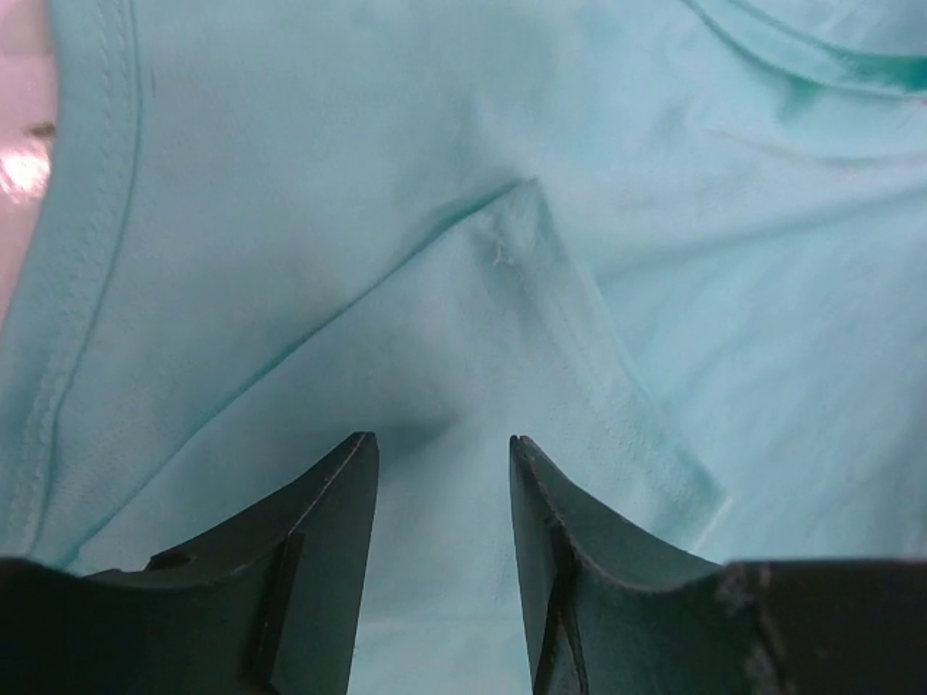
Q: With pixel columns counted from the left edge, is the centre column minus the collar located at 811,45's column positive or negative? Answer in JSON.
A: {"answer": "negative"}
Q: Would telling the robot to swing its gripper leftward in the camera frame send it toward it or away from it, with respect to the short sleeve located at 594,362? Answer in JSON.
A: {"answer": "away from it"}
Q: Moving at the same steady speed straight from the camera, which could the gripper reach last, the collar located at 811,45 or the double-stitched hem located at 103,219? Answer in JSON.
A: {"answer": "the collar"}
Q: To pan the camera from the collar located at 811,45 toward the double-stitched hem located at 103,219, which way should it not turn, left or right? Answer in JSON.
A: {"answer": "right"}
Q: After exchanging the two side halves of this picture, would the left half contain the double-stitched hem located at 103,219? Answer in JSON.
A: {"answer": "no"}
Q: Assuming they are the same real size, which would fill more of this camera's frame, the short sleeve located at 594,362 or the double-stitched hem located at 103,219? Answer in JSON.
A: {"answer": "the double-stitched hem"}
